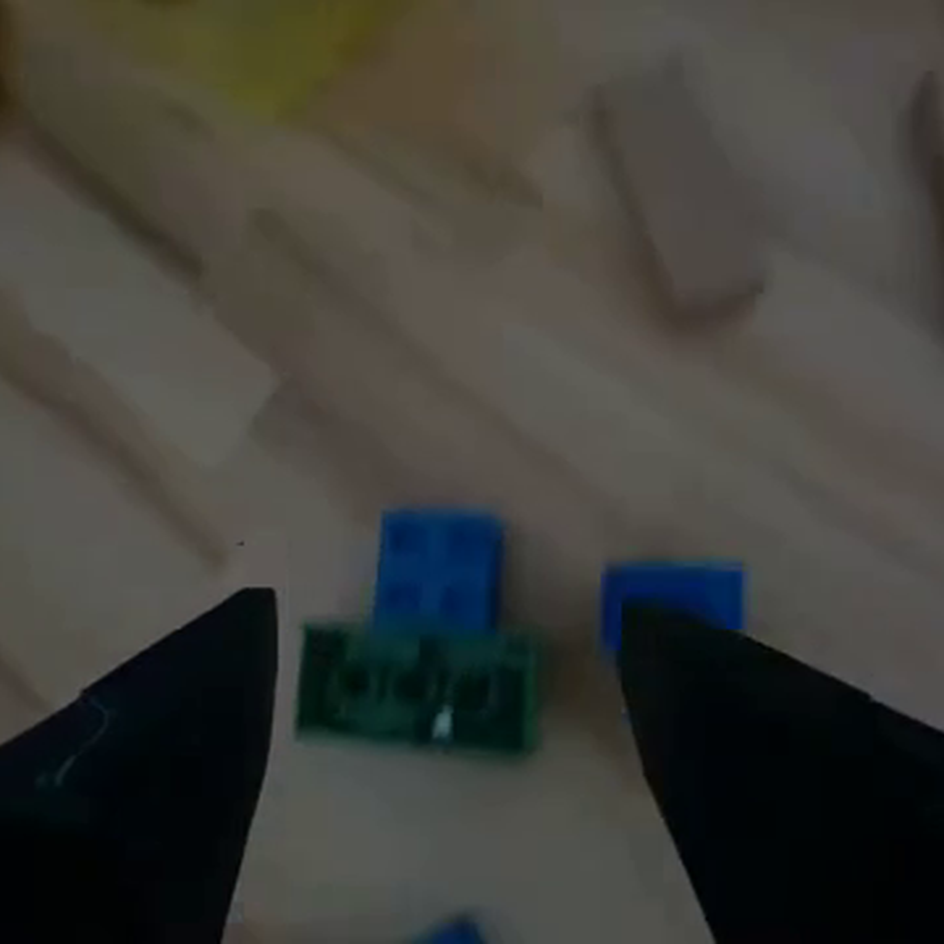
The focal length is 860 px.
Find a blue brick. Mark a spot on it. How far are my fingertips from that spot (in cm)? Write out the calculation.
Where the fingertips would meet: at (460, 621), depth ≈ 10.9 cm
Blue brick: at (439, 570), depth ≈ 23.3 cm
Forward = object depth - fingertip depth = 23.3 - 10.9 = 12.4 cm
Right of the fingertips ≈ 0.6 cm
Down from the fingertips ≈ 0.7 cm
Distance = √(forward² + right² + down²) = √(12.4² + 0.6² + 0.7²) = 12.4 cm
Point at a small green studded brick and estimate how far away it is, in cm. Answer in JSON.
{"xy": [423, 688], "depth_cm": 22.7}
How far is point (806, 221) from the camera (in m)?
0.242
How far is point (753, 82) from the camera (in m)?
0.254
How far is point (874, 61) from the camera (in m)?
0.245
